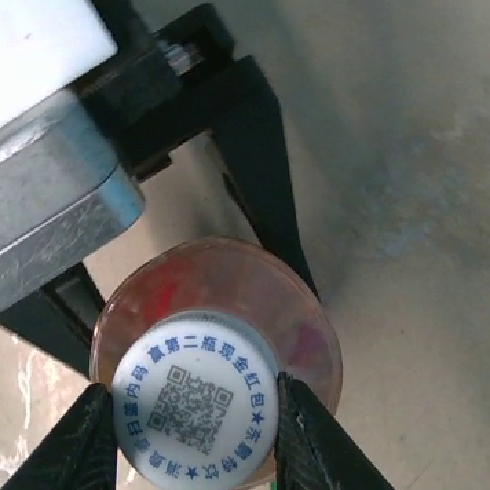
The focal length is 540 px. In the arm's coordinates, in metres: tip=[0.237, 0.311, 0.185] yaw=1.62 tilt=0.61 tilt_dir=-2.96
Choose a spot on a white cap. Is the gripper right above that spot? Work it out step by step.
White cap: pixel (198, 416)
Spot straight below the gripper: (197, 409)
Error right in the image ≈ 0.000 m
Error up in the image ≈ 0.000 m
Image right, in the arm's axes = (cos(yaw), sin(yaw)) = (cos(1.62), sin(1.62)) = (-0.049, 0.999)
Image up, in the arm's axes = (-sin(yaw), cos(yaw)) = (-0.999, -0.049)
Move = error right × image right + error up × image up = 0.000 × (-0.049, 0.999) + 0.000 × (-0.999, -0.049) = (0.000, 0.000) m
Target = tip + move = (0.237, 0.311) + (0.000, 0.000) = (0.237, 0.311) m
Distance to move = √(0.000² + 0.000²) = 0.000 m
Lined up (within 0.02 m)? 0.000 < 0.02, so yes
